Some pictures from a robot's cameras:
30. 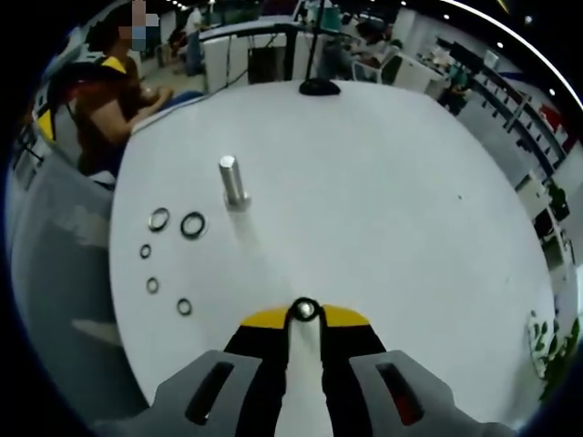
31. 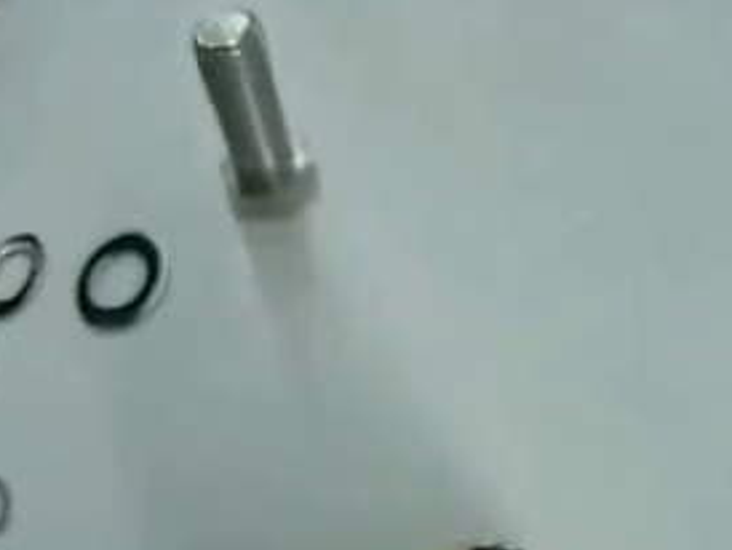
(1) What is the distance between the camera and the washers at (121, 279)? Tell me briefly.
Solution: The depth is 17.8 centimetres.
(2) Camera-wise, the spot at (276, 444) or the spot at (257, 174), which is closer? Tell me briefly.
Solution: Going with the spot at (276, 444).
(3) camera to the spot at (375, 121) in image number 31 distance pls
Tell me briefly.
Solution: Maybe 20.1 centimetres.
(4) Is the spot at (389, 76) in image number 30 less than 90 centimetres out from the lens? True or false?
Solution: False
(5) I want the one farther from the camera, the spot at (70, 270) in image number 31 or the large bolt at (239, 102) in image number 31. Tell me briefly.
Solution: My answer is the spot at (70, 270) in image number 31.
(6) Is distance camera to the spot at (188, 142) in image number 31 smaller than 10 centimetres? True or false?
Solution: False
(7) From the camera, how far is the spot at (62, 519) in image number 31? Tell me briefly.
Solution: I'd say 14.0 centimetres.
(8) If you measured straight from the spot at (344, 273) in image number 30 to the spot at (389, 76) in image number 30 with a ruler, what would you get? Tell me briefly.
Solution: Straight line: 338.5 centimetres.
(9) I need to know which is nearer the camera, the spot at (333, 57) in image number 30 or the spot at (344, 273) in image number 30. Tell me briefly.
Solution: That's the spot at (344, 273) in image number 30.
